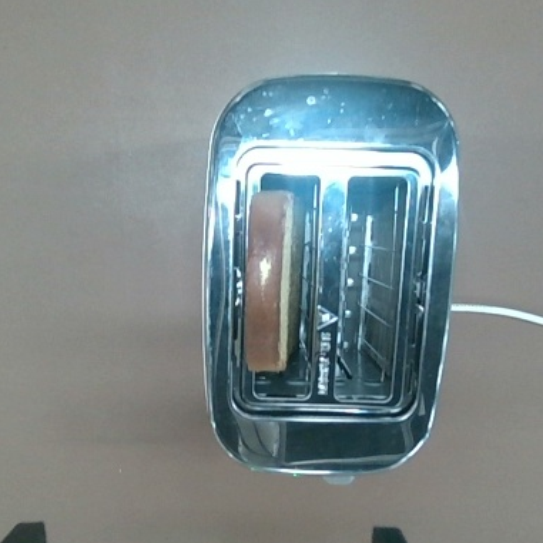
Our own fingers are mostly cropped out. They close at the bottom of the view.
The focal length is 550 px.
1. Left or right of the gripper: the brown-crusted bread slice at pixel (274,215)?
Right
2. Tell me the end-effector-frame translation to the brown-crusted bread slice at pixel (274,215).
Right: 24 millimeters, then up: 109 millimeters, then forward: 138 millimeters
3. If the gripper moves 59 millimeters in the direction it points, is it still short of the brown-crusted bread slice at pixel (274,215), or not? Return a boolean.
True
